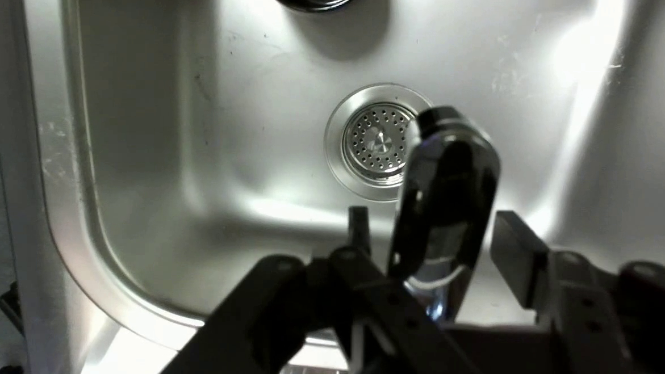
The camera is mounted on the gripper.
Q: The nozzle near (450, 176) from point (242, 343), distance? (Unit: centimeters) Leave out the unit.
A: 7.4
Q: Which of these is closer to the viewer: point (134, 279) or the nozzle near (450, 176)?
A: nozzle near (450, 176)
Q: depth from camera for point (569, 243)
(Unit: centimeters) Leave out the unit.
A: 43.1
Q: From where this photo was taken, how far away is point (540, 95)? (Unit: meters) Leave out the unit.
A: 0.406
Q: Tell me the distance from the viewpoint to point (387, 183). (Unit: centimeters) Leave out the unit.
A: 44.1
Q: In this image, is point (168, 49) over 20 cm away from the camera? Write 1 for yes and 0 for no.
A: 1
